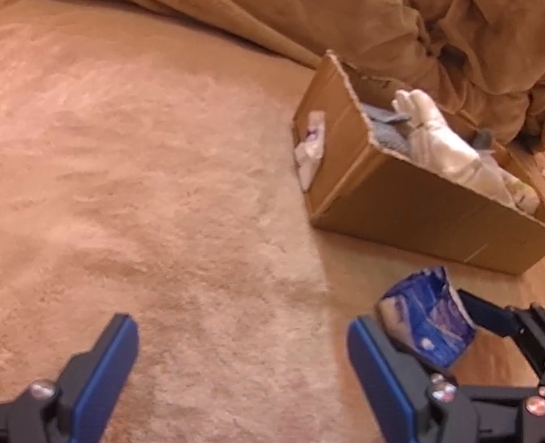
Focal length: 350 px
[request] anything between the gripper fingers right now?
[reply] No, the fingers are open with nothing between them.
[request] Find which of the point at [455, 292] and the point at [405, 44] lies farther from the camera.
[reply] point at [405, 44]
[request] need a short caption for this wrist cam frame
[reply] Open gripper near a cardboard box on tan fabric
[request] How much distance lies between the spot located at [428, 320] and the point at [455, 292], point to point? Use mm. Digits only.
[reply] 35
[request] distance from the point at [74, 29] to the point at [379, 193]? Use mm. Digits only.
[reply] 328
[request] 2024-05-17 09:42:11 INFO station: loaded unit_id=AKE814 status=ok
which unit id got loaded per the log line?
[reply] AKE814
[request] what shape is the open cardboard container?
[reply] Rectangular box
[request] What's the distance from my viewpoint to the spot located at [428, 320]? Use mm. Digits only.
[reply] 180
